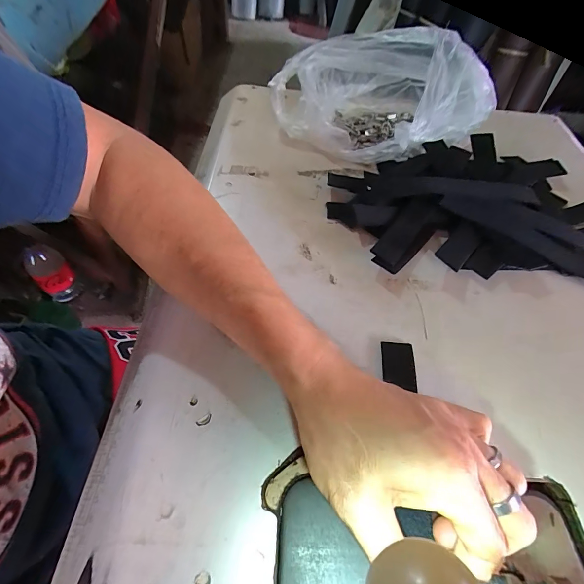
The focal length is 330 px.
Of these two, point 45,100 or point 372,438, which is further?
point 45,100

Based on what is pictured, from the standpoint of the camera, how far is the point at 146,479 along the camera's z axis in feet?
0.664

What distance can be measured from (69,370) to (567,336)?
52.4cm

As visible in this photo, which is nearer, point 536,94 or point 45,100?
point 45,100

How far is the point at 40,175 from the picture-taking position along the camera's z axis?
214mm

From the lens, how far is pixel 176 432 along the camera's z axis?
0.218 meters

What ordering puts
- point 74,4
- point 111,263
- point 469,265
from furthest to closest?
point 111,263
point 74,4
point 469,265

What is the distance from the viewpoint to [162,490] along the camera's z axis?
19.9 centimetres

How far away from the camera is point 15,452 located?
26.9 cm

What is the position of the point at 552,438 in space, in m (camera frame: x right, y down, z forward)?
(0.180, 0.101, 0.231)

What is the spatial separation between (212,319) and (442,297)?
19.5 centimetres

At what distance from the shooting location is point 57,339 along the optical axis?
1.426 feet

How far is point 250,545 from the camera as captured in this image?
18.7 cm

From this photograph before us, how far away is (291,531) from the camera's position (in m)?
0.191

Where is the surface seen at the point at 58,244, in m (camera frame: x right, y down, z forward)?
(-0.675, -0.136, 0.967)

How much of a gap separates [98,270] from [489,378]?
110.4 cm

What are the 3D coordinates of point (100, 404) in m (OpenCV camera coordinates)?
(-0.231, 0.136, 0.405)

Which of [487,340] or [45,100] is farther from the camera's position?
[487,340]

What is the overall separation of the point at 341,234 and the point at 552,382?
210 mm

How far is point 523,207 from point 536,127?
21.3 cm

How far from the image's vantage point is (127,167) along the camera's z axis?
23.7 centimetres

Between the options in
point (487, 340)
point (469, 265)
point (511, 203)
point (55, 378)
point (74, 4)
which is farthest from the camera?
point (74, 4)
